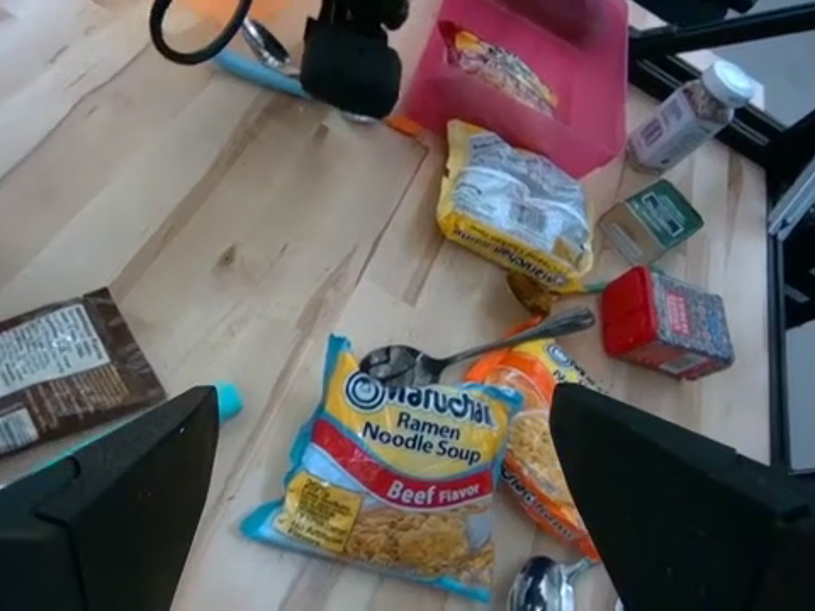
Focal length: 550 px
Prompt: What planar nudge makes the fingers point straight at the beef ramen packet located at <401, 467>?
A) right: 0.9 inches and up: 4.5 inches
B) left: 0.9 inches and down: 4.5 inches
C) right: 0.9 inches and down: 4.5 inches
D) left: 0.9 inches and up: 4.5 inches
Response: C

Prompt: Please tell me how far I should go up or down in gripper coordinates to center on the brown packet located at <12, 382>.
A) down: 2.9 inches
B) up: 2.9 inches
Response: A

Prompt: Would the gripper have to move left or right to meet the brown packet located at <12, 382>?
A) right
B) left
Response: B

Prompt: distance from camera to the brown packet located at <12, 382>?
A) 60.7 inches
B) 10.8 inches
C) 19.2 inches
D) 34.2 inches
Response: B

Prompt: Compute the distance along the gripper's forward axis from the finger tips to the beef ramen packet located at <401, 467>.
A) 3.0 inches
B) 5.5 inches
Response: B

